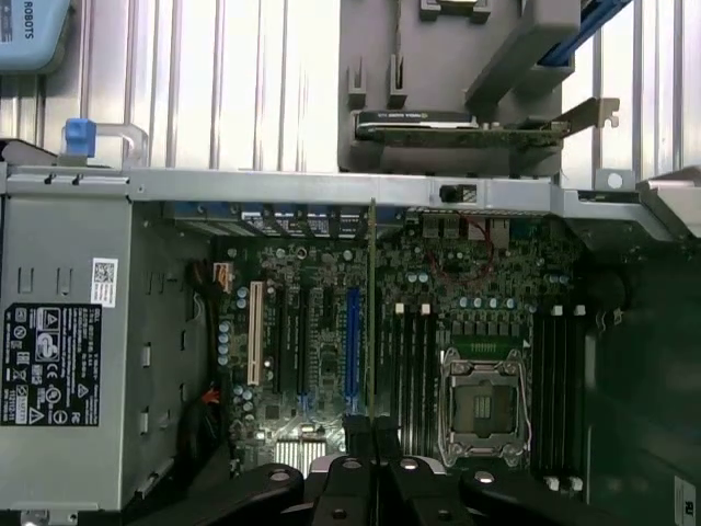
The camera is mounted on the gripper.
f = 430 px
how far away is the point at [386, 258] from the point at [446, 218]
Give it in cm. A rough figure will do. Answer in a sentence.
The actual distance between the point at [446, 218] and the point at [386, 258] is close to 6 centimeters.
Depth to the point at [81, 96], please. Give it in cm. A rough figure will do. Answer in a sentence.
The point at [81, 96] appears at a camera distance of 39 centimeters.
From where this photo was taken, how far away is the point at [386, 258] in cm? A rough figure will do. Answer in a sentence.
The distance between the lens and the point at [386, 258] is 38 centimeters.
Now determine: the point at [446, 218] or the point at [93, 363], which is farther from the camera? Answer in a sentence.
Out of the point at [446, 218] and the point at [93, 363], the one further from the camera is the point at [446, 218].
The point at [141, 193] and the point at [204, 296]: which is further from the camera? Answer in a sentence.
Of the point at [141, 193] and the point at [204, 296], the one farther from the camera is the point at [204, 296].
